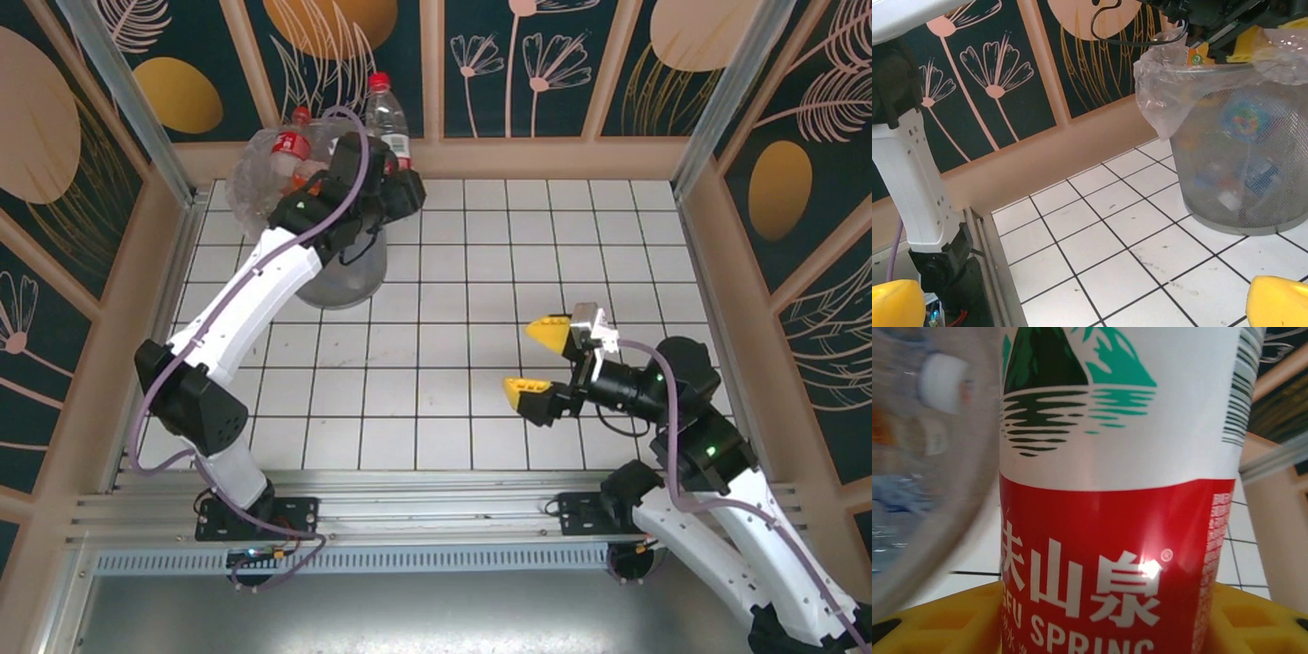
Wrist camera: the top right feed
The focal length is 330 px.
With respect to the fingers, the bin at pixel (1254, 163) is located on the right.
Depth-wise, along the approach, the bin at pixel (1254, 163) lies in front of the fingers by 13.4 inches.
